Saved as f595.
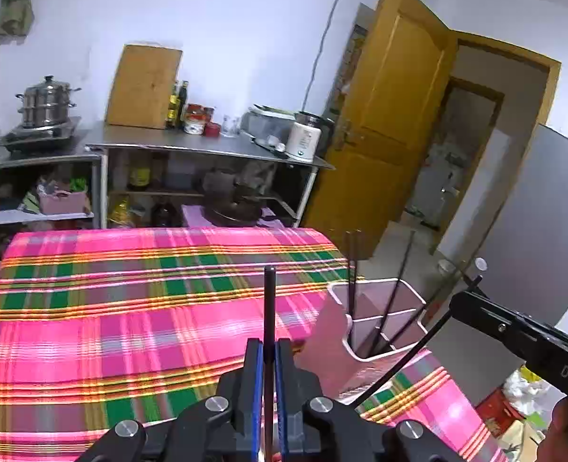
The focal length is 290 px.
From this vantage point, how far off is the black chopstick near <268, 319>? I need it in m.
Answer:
0.114 m.
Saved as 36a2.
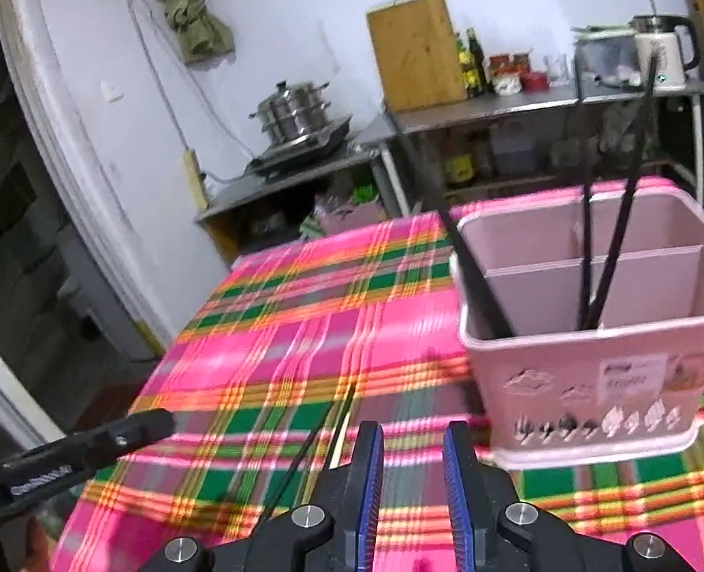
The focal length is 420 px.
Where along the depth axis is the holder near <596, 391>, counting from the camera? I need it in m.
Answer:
0.194 m.
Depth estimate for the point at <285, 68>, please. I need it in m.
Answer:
1.604 m.
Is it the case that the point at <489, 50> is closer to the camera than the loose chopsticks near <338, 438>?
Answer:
No.
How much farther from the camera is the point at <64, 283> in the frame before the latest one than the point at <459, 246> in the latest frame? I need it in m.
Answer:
0.141 m.
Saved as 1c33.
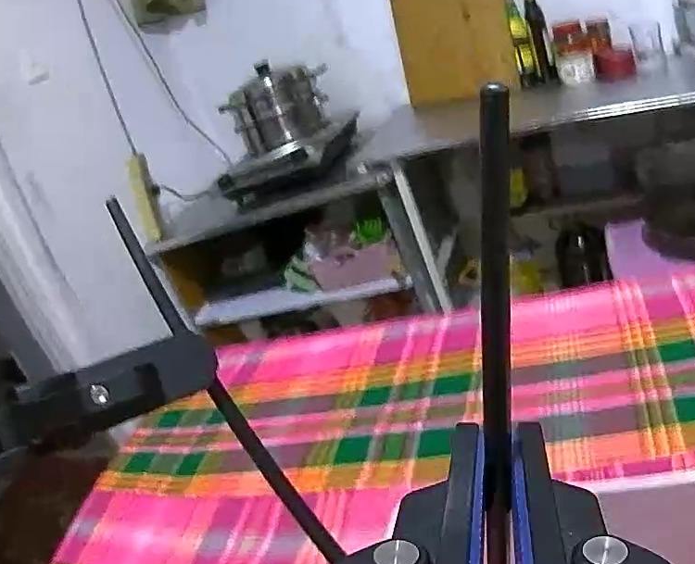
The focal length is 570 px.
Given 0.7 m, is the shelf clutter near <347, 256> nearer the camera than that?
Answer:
No.
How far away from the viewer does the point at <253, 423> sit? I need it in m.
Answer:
0.585 m.
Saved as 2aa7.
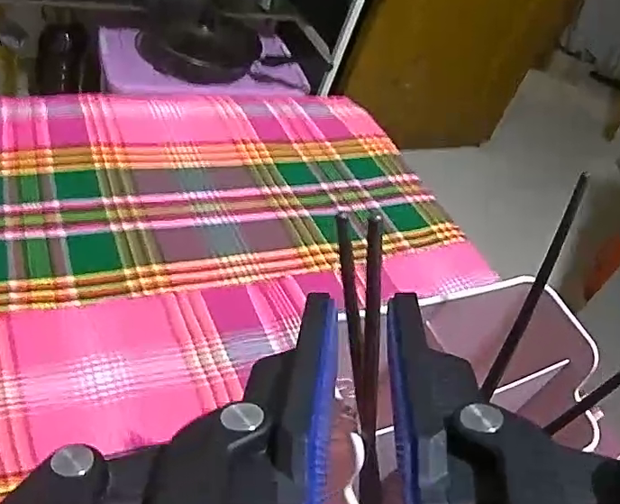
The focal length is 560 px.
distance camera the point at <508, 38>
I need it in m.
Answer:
1.729 m.
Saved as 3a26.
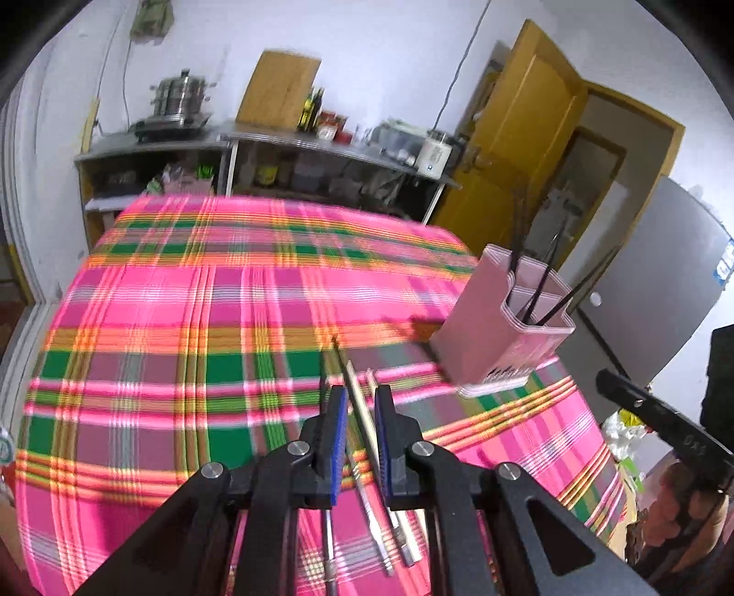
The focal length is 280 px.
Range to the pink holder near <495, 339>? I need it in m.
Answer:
0.263 m.
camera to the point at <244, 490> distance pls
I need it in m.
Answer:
0.062 m.
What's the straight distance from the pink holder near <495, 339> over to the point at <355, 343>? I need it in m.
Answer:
0.149 m.
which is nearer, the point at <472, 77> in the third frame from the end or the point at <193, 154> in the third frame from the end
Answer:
The point at <472, 77> in the third frame from the end.
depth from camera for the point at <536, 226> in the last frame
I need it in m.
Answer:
3.047 m.
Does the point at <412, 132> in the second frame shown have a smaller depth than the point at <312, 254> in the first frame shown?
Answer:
No.
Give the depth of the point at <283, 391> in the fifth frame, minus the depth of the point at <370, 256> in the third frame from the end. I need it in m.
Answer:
-1.104 m.
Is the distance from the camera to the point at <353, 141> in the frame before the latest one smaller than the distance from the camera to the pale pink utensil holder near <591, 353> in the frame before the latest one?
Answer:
No.
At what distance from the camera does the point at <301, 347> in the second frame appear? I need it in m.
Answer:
0.462 m.
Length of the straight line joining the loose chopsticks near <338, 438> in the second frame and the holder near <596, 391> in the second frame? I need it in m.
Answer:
0.210 m.
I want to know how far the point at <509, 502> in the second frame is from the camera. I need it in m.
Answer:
0.078 m.
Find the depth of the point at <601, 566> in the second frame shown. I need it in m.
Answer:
0.055 m.
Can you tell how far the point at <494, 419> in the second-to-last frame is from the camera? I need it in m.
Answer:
0.077 m.
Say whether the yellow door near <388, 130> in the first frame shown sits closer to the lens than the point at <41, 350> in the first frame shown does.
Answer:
No.
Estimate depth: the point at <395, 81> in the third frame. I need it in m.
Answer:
1.586 m.
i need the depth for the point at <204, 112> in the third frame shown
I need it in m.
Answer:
1.796 m.
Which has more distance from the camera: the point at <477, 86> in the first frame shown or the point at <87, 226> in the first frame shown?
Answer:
The point at <477, 86> in the first frame shown.
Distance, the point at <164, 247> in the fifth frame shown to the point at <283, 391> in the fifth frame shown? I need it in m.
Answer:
0.275 m.
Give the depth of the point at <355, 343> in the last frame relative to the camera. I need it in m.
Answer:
0.308 m.
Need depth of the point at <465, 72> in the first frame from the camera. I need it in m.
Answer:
2.473 m.
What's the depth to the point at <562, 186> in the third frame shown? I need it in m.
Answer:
1.434 m.
